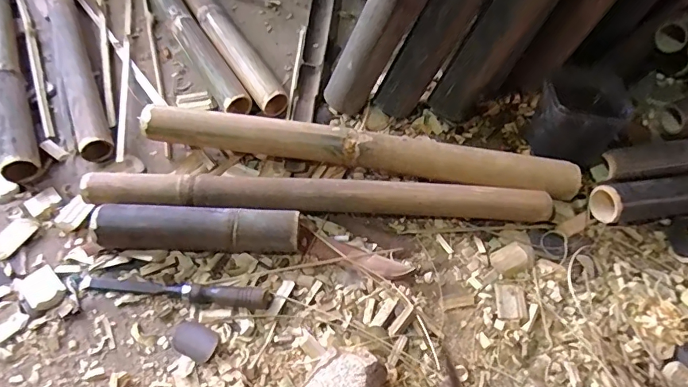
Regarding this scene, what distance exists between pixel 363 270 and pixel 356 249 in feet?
0.103

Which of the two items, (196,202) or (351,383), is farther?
(196,202)

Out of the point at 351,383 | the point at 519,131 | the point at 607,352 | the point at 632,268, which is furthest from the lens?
the point at 519,131

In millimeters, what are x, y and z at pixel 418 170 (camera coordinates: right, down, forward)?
(112, -34, 686)

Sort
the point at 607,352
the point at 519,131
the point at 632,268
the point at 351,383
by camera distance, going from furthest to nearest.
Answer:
the point at 519,131 → the point at 632,268 → the point at 607,352 → the point at 351,383

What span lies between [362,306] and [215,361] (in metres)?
0.194

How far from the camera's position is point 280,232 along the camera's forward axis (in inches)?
23.64

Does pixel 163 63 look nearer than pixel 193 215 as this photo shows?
No

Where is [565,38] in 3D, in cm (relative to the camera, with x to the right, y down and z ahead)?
(36.5, -25.6, 75.3)

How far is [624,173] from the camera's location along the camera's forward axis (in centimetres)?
71.0

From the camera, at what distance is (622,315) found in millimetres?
600

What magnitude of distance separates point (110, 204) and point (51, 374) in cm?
21.1

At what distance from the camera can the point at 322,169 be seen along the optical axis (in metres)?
0.719

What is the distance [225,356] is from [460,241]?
0.355 m

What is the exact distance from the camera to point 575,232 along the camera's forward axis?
0.662 meters

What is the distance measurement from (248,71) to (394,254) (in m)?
0.384

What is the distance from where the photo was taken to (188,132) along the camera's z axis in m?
0.661

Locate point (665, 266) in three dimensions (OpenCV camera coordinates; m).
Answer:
(0.460, 0.104, 0.654)

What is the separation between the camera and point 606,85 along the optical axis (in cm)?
70.1

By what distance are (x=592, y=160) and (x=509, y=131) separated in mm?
137

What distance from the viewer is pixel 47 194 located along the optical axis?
2.198ft

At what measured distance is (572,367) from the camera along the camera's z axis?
22.30 inches

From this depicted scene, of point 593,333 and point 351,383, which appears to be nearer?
point 351,383
